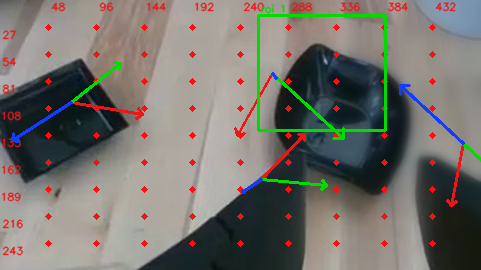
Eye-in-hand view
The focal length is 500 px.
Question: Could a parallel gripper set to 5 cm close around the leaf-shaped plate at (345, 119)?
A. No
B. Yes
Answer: A

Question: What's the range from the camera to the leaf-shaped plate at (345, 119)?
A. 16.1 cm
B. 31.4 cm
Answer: B

